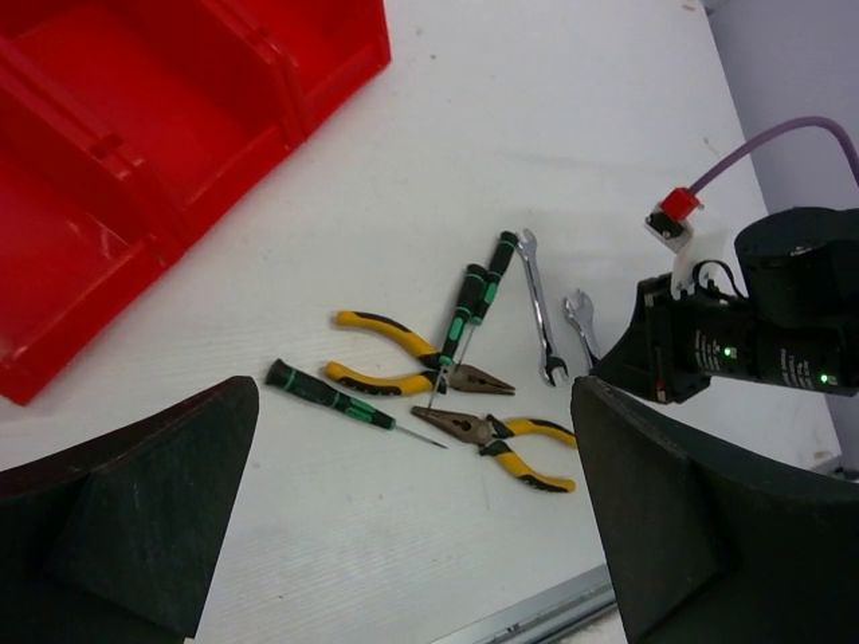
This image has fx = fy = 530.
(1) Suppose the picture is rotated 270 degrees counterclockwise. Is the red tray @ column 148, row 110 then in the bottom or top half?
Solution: top
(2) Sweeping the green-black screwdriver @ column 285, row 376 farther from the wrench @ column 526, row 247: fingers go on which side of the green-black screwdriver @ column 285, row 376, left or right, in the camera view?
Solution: right
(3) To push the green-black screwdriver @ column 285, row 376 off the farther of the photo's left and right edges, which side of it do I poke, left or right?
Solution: left
